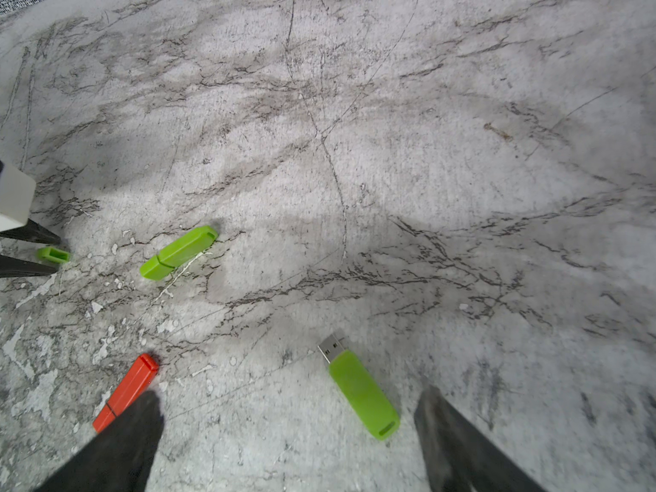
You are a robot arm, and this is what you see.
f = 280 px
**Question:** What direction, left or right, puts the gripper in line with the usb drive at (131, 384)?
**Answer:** left

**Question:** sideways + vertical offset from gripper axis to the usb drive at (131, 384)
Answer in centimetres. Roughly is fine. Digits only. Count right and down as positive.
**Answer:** (-12, 8)

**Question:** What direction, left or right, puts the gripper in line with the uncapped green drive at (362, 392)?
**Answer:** right

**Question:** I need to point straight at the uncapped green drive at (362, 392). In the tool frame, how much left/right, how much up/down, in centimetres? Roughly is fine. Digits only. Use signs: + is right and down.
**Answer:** (4, 5)

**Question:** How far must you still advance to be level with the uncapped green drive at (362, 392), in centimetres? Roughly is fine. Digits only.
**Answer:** 5

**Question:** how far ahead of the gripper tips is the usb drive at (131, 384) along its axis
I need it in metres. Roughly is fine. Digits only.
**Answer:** 0.08

